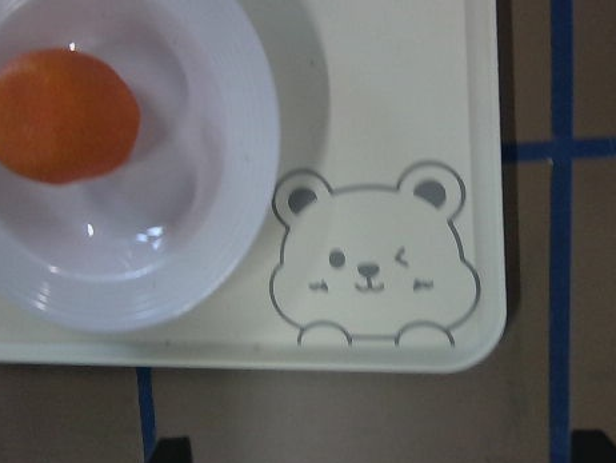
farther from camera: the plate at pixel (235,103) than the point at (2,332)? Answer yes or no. no
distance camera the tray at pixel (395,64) 31.6 cm from the camera.
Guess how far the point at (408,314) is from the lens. I'd say 33.4 cm.
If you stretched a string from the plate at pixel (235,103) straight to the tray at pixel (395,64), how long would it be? It comes to 8.6 cm.
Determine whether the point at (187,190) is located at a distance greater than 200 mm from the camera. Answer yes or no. yes
